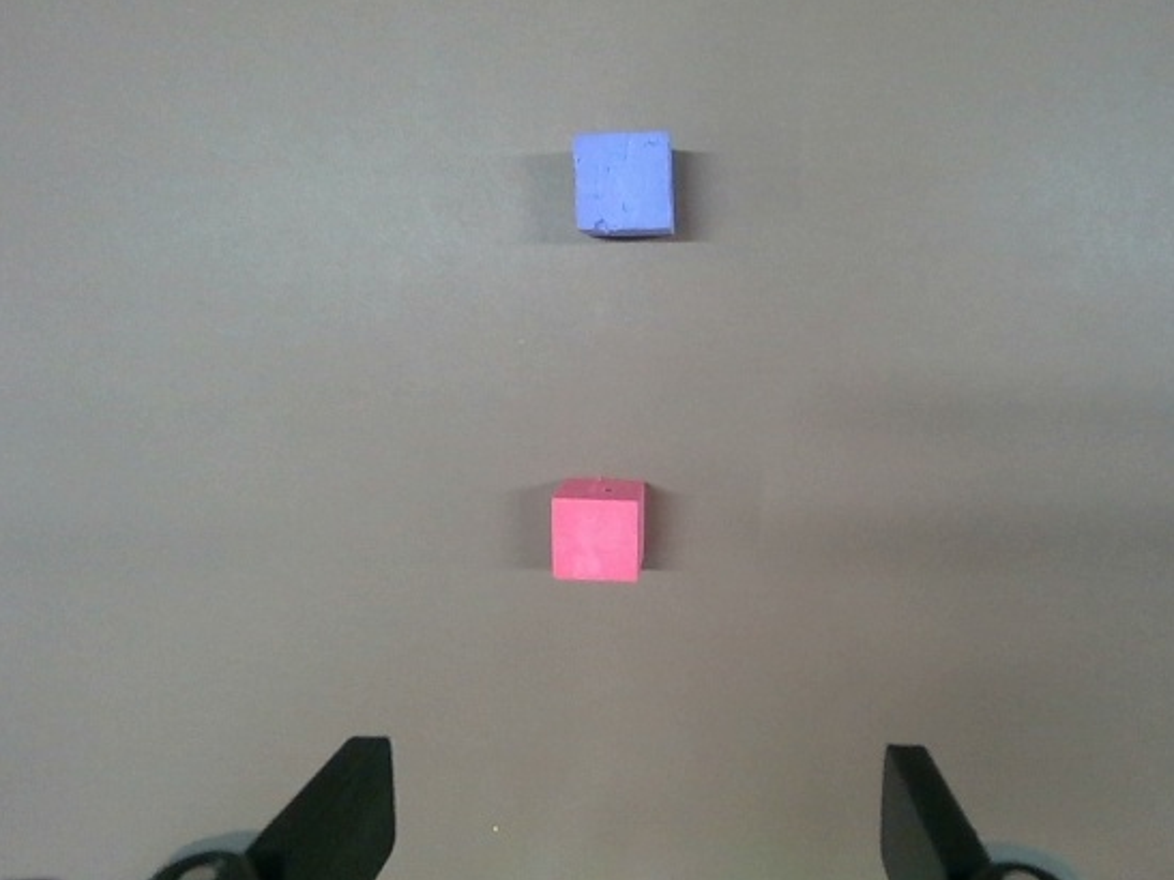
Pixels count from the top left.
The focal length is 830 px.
> Depth reading at the block seen at (625, 172)?
52.5 centimeters
> To grasp the block seen at (625, 172), what opening width is needed?
6.3 centimeters
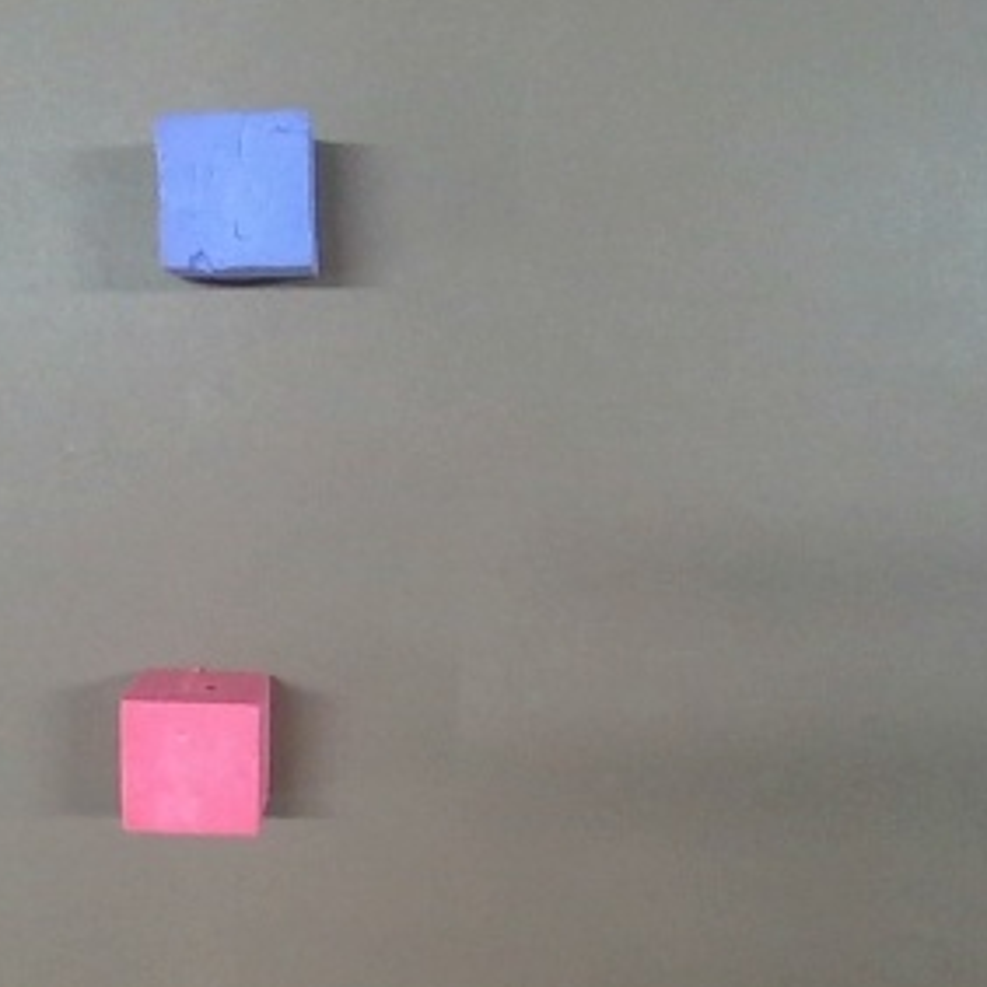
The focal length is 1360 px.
> Depth reading at the block seen at (232, 166)?
53.3 centimeters
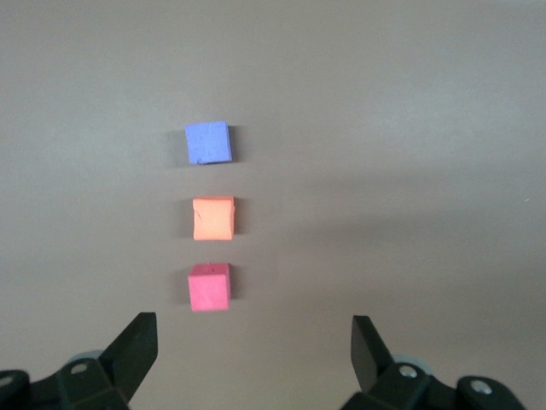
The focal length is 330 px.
> Depth reading at the orange block?
51.3 centimeters
